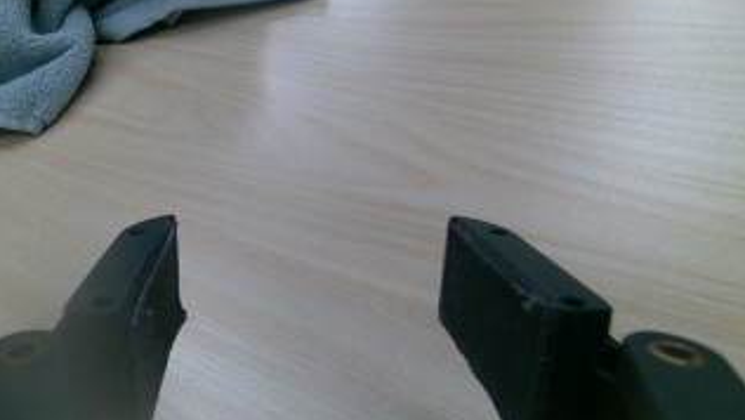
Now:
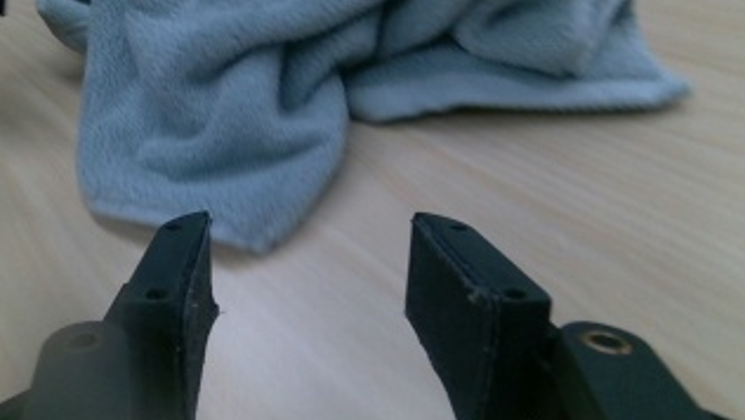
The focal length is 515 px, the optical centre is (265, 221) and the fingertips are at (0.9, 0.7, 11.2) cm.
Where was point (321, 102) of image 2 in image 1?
[69, 23]
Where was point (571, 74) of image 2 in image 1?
out of view
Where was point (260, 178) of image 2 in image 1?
[23, 78]
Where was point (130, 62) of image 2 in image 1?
out of view
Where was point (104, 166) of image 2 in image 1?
out of view
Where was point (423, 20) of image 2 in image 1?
out of view
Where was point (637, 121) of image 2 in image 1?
[298, 2]
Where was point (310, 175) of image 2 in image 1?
[63, 69]
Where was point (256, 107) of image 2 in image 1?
[9, 24]
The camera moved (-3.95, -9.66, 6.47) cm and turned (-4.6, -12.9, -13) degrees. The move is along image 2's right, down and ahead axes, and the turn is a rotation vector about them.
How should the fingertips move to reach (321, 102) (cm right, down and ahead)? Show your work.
Match in image 1: (69, 23)
Lens distortion: small
With the camera's turn undone = (69, 23) rotated by (4.6, 12.9, 13) degrees = (240, -41)
Disparity in y = -41 − 102 = -143 px
Pixels from centre = -41 − 221 = -262 px
Depth = (focal length × move down − pixels from centre × move ahead) ÷ disparity = (515 × (-9.66) − (-262) × 6.47) ÷ (-143) = (-4974.9 − (-1695.14)) ÷ (-143) = -3279.76 ÷ (-143) = 22.9 cm
Right of the camera = (x − centre x) × depth ÷ focal length = (321 − 265) × 22.9 ÷ 515 = 2.5 cm
Down from the camera = (y − centre y) × depth ÷ focal length = (102 − 221) × 22.9 ÷ 515 = -5.3 cm
From the fingertips = (right, down, depth) − fingertips = (2.5, -5.3, 22.9) − (0.9, 0.7, 11.2) = (1.6, -6.0, 11.7) cm
Would closing now pinch that exact spot? no
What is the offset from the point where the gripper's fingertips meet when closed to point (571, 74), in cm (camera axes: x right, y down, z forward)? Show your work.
Match in image 1: out of view, so can't triangulate
Estimated depth ≈ 22.3 cm
Right of the camera ≈ 13.4 cm
Down from the camera ≈ -6.4 cm
From the fingertips = (right, down, depth) − fingertips = (13.4, -6.4, 22.3) − (0.9, 0.7, 11.2) = (12.5, -7.1, 11.1) cm
Would closing now pinch that exact spot? no
